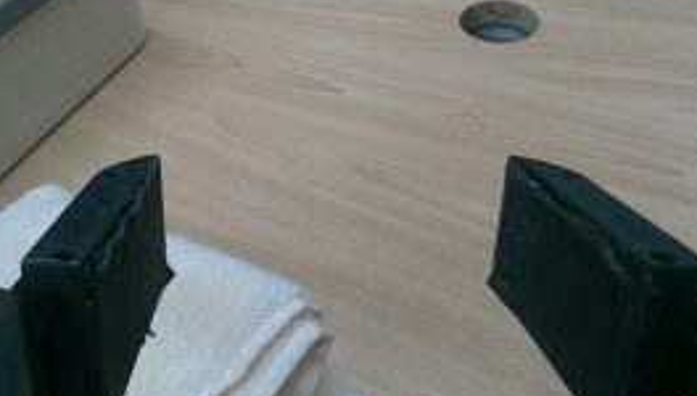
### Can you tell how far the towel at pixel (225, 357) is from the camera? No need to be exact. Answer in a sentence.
In camera coordinates, the towel at pixel (225, 357) has a depth of 7 inches.

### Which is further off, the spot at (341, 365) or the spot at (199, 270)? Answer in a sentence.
Of the spot at (341, 365) and the spot at (199, 270), the more remote from the camera is the spot at (341, 365).

